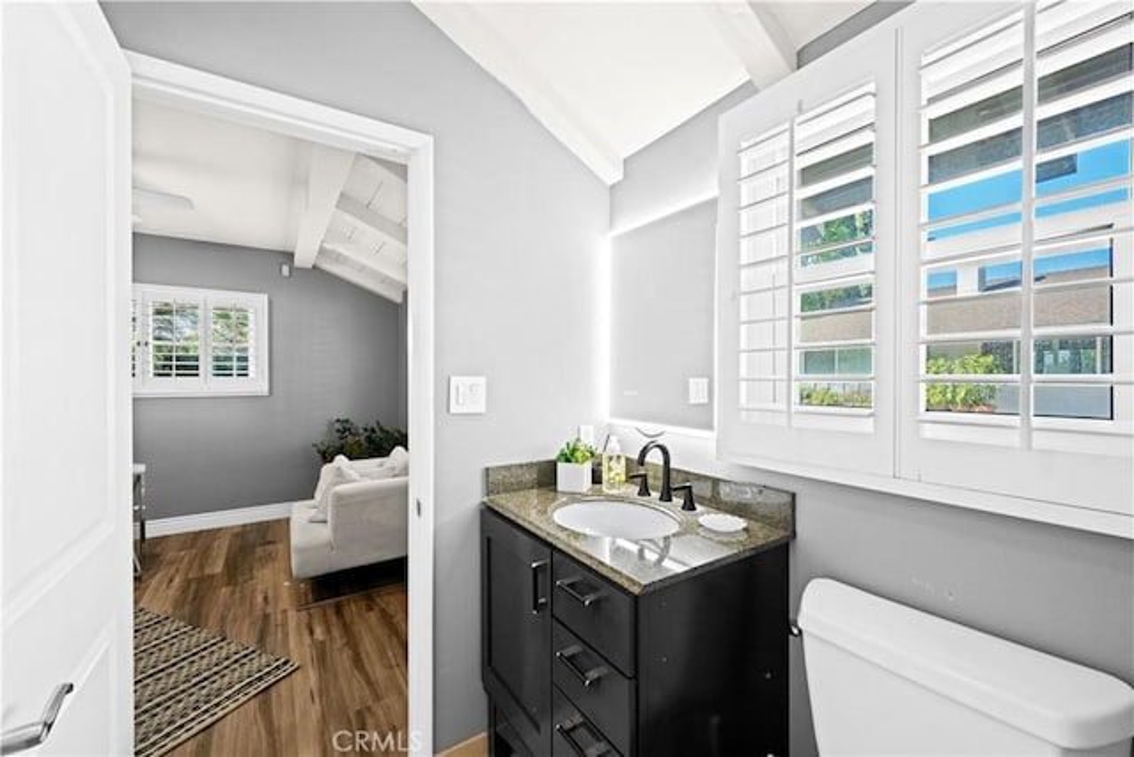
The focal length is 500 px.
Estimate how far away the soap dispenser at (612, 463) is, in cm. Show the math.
Edges: (612, 434), (614, 493)
Physical size ≈ 21.7 cm
Size in the image = √((614 - 612)² + (493 - 434)²) = 59 px
Distance = focal length · physical size / size in the image = 500 · 21.7 / 59 = 183.9 cm
